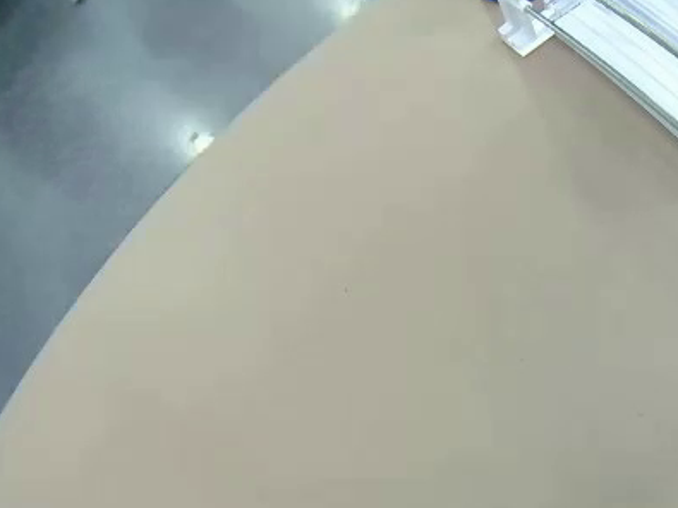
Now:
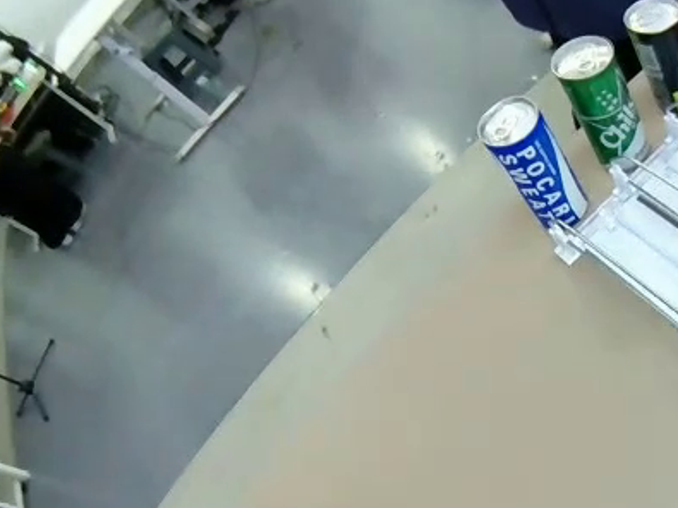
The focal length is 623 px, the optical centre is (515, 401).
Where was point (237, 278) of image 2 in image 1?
[116, 127]
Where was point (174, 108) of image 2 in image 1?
out of view
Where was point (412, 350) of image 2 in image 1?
[234, 191]
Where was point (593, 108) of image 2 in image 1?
out of view
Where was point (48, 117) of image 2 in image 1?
out of view
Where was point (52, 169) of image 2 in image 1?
out of view
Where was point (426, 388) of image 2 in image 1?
[247, 257]
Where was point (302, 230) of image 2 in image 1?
[192, 73]
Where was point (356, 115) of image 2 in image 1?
out of view
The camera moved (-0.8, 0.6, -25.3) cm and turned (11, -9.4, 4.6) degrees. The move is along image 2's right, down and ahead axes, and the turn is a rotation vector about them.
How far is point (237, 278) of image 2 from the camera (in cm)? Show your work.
Same point in image 1: (116, 127)
Lens distortion: too large to triangulate
Estimated depth ~ 213.9 cm
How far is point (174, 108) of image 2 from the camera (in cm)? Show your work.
Same point in image 1: out of view, so can't triangulate
Estimated depth ~ 292.9 cm
